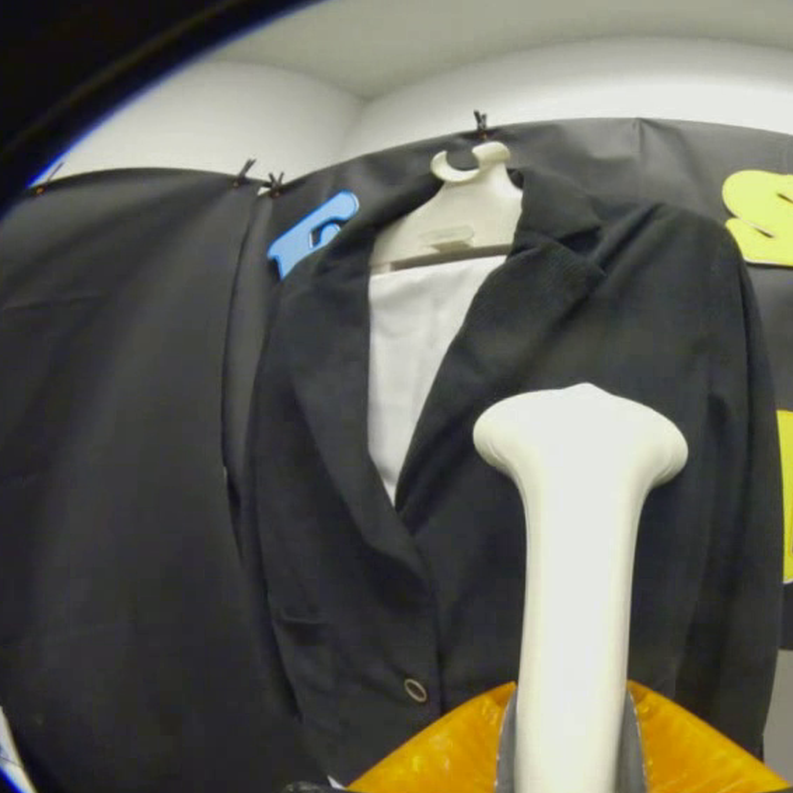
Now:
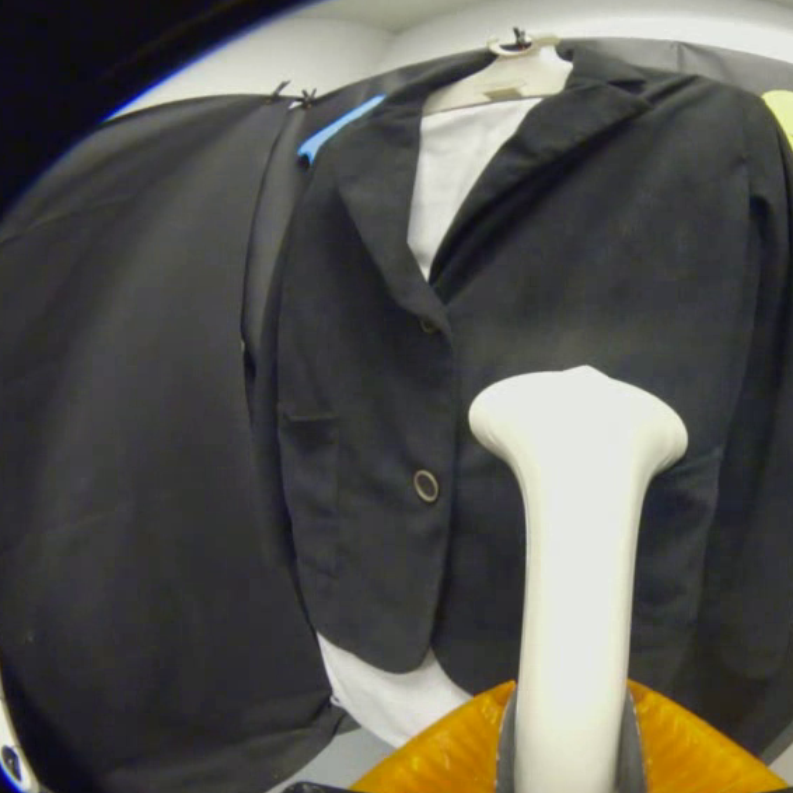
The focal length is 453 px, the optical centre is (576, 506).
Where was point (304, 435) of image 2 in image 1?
[298, 634]
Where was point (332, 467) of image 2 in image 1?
[325, 656]
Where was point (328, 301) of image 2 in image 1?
[301, 508]
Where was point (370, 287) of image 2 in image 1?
[338, 513]
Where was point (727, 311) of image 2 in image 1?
[683, 545]
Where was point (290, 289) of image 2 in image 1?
[262, 481]
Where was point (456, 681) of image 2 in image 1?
out of view
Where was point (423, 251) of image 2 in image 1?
[387, 466]
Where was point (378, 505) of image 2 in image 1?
[377, 702]
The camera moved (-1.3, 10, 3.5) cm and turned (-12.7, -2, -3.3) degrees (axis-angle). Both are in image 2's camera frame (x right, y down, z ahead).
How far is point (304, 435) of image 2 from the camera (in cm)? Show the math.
Same point in image 1: (298, 634)
Lens distortion: too large to triangulate
Estimated depth ~ 30.8 cm
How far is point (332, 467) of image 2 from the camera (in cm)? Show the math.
Same point in image 1: (325, 656)
Lens distortion: too large to triangulate
Estimated depth ~ 30.7 cm
